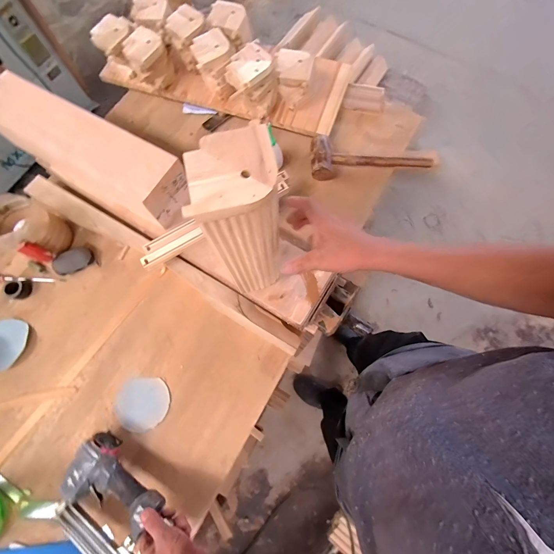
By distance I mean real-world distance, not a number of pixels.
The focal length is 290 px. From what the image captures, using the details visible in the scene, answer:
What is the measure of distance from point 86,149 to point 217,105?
15.35 inches

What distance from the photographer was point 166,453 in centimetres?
59.2

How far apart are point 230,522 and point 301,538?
0.996 feet

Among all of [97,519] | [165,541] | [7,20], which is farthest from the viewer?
[7,20]

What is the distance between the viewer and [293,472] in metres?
1.243

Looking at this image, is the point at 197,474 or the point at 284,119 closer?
the point at 197,474

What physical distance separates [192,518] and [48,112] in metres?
0.883

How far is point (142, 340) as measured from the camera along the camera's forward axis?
667mm

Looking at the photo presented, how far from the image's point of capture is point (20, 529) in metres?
0.556

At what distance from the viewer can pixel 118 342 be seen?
662 mm

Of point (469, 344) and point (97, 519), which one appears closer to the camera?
point (97, 519)

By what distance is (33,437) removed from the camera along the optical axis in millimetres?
605

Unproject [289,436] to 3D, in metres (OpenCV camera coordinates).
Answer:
(0.056, 0.712, 1.276)

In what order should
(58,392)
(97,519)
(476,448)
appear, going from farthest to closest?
(58,392) → (97,519) → (476,448)

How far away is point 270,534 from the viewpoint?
117.3 cm

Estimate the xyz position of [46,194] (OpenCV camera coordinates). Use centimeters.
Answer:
(-58.4, -20.9, 72.6)

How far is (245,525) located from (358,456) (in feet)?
3.756

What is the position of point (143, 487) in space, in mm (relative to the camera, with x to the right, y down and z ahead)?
(-251, 396, 540)

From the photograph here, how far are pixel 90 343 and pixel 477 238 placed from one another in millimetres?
1889

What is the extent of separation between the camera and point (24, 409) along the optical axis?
61.8 centimetres

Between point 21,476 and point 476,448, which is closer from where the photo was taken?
point 476,448

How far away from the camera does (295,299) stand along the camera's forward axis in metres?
0.620

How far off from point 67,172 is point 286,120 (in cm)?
56.4
